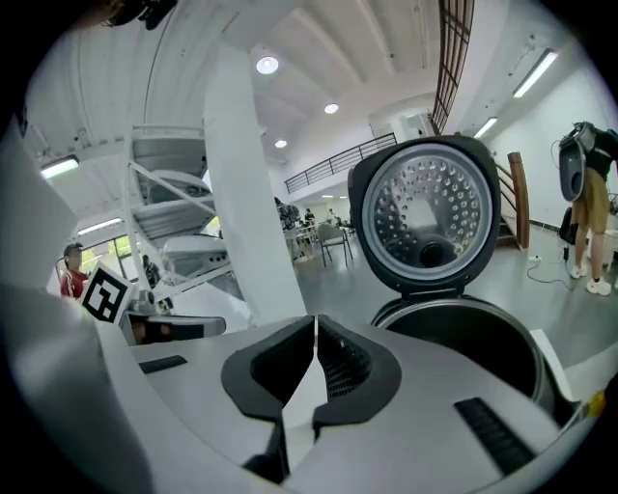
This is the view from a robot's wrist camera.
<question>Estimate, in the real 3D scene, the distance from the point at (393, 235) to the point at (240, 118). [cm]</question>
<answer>About 93.1 centimeters</answer>
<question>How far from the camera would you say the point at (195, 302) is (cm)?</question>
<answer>About 133.8 centimeters</answer>
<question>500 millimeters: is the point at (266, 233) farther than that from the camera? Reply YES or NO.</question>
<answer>YES</answer>
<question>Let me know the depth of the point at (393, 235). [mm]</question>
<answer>About 241 millimeters</answer>
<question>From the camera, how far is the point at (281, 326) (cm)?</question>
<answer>About 8.6 centimeters</answer>
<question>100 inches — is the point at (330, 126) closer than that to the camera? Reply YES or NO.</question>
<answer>NO</answer>
